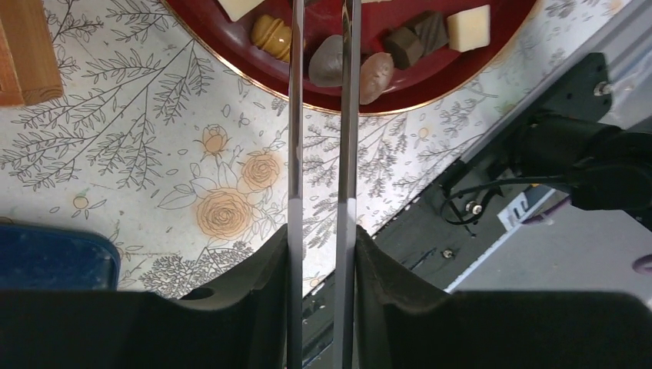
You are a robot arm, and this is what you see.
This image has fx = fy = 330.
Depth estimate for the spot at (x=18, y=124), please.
Around 0.181 m.
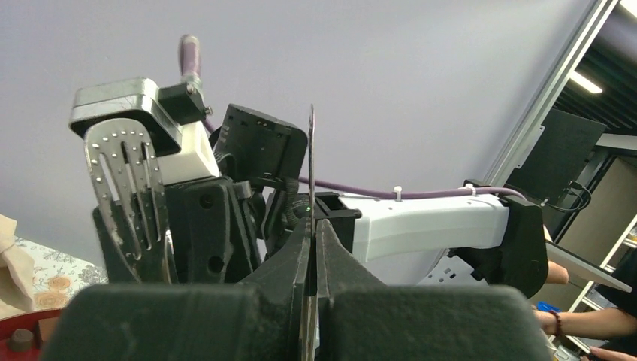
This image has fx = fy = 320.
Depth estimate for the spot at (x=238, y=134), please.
Around 0.253 m.
